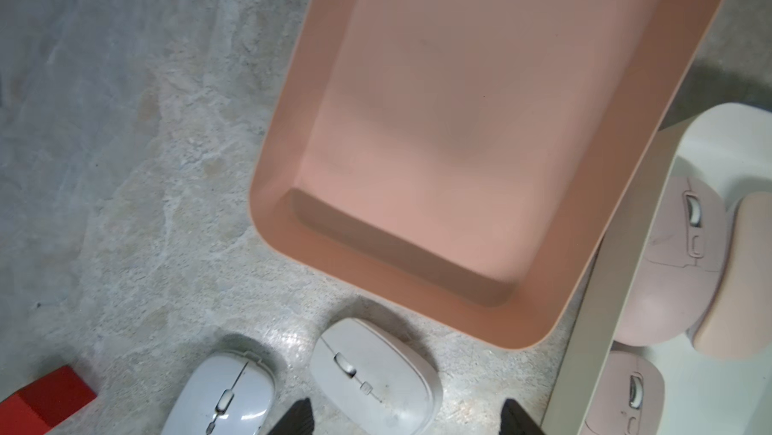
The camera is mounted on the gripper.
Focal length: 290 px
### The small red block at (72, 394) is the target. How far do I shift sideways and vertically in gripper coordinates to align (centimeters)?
22.8 centimeters left; 8.5 centimeters down

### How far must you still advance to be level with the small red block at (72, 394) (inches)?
2.8 inches

